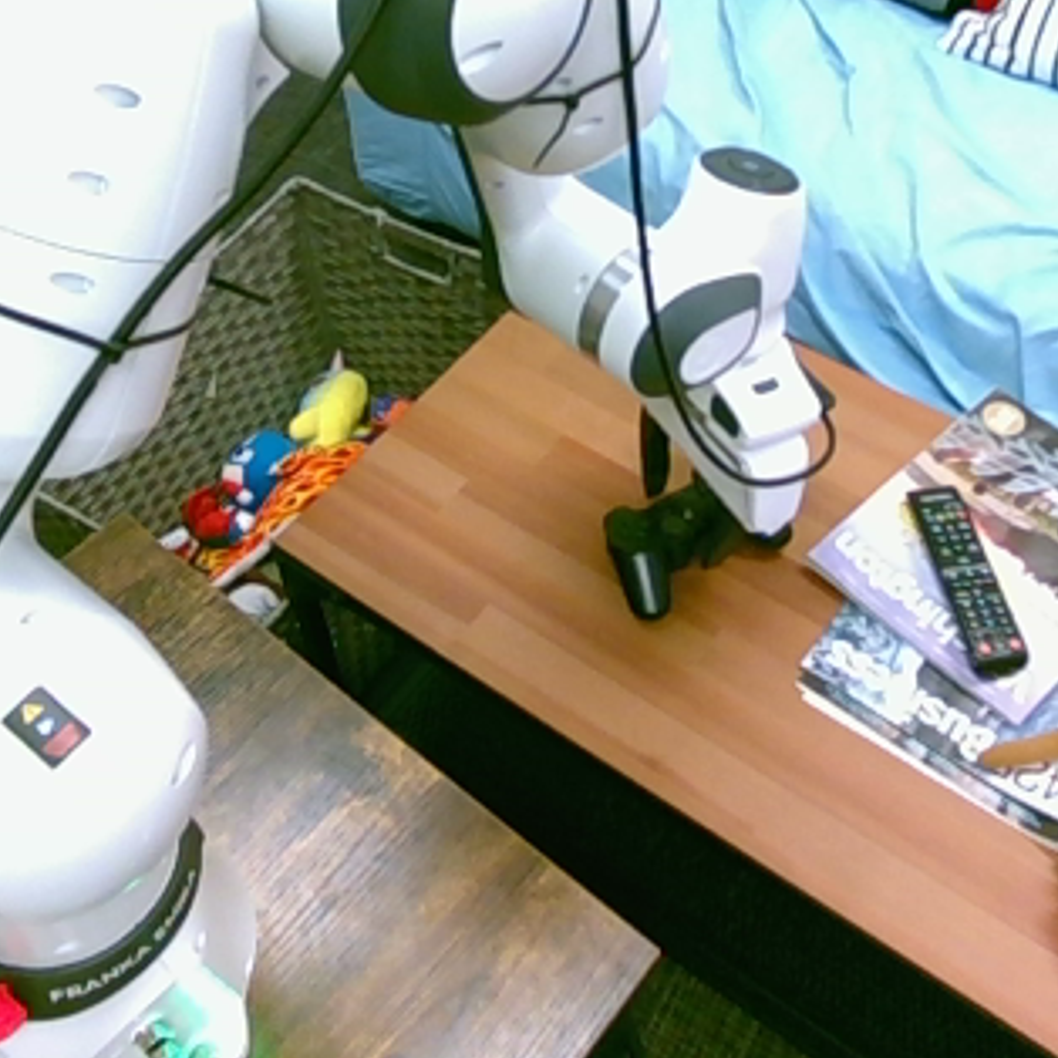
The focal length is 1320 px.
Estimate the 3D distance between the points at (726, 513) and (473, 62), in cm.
60.2
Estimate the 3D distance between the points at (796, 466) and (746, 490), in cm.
4.1
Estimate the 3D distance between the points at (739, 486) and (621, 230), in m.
0.220
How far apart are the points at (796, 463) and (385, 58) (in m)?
0.549
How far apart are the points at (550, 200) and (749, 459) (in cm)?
22.6
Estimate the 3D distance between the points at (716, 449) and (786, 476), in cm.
6.4
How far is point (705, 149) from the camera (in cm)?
85.6
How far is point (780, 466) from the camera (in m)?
0.906
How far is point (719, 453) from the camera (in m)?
0.953
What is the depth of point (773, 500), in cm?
91.8
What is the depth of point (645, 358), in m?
0.802
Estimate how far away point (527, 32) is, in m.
0.447
